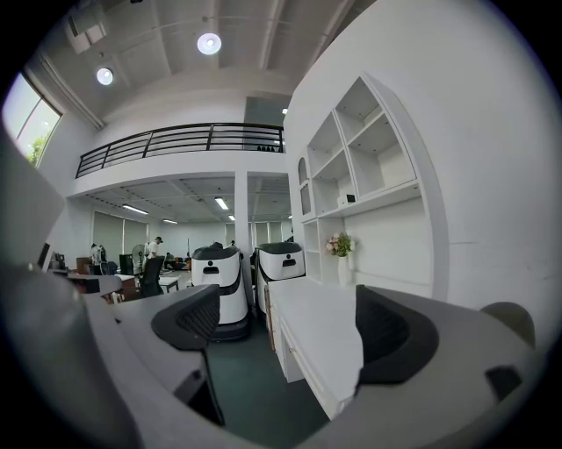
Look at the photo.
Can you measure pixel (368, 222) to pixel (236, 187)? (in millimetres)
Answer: 2025 mm
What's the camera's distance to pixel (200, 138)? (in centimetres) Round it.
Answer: 227 cm
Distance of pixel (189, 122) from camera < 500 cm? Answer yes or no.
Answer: yes
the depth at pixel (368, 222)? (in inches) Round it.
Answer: 31 in
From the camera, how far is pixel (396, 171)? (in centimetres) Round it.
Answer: 55 cm
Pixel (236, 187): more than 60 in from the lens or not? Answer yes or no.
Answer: yes
